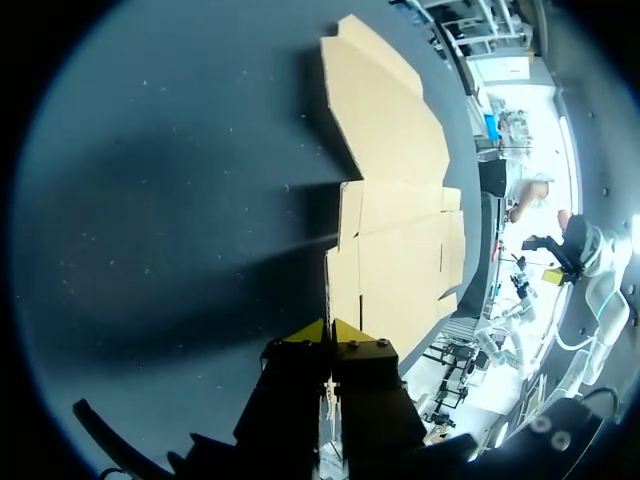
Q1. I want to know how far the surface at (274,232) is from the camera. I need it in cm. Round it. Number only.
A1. 11

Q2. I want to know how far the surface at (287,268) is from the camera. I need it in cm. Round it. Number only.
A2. 12

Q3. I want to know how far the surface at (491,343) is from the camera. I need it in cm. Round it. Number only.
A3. 124

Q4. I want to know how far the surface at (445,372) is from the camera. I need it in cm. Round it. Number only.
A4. 383

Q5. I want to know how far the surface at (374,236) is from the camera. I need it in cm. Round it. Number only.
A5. 16

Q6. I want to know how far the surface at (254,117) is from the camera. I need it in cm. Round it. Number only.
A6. 9

